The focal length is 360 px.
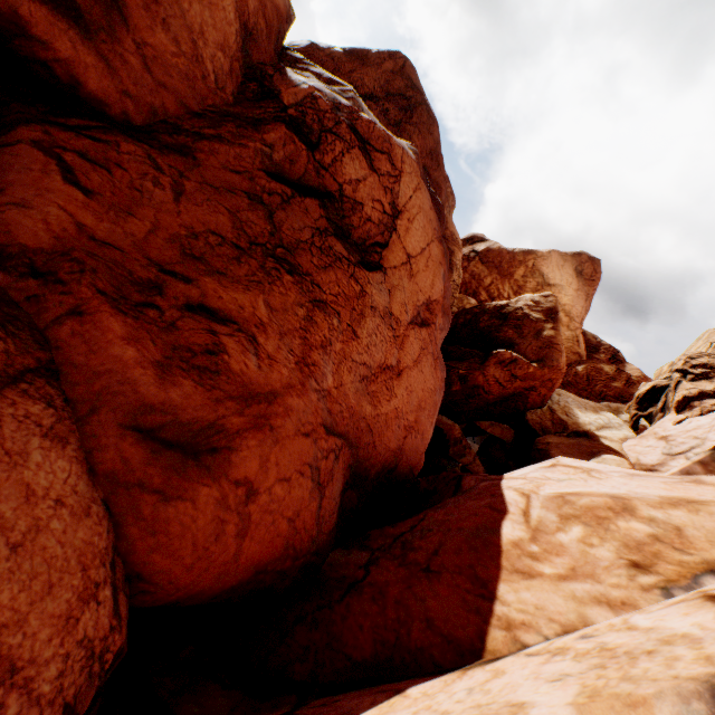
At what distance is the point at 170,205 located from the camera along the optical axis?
7574mm

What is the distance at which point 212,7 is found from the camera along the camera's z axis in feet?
32.8

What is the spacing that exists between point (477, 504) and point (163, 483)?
6.64 metres

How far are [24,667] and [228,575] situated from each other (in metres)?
2.76

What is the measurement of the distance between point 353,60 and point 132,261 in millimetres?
35937

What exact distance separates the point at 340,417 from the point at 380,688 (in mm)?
5085

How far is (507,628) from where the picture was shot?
5.78 metres

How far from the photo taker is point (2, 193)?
580 cm

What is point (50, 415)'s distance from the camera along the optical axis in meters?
4.49

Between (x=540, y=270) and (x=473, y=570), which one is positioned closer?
(x=473, y=570)

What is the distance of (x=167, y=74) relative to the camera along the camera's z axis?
29.5ft

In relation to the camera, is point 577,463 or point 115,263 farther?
point 577,463

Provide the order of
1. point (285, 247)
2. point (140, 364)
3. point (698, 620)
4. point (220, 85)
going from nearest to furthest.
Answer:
1. point (698, 620)
2. point (140, 364)
3. point (285, 247)
4. point (220, 85)

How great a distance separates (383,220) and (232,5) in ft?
24.9

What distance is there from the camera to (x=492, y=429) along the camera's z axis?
33406 millimetres

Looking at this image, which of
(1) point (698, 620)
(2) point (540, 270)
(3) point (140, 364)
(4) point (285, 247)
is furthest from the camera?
(2) point (540, 270)

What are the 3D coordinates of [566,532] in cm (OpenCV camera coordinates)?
(410, 343, 700)

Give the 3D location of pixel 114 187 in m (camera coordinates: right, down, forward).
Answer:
(-4.74, -3.32, 6.97)

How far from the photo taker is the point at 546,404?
33188mm

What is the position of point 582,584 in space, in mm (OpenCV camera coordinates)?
(3822, 3860, 6070)

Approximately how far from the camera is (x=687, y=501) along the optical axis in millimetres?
6961

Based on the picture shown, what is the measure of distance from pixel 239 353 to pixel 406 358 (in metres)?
7.06

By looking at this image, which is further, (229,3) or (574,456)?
(574,456)
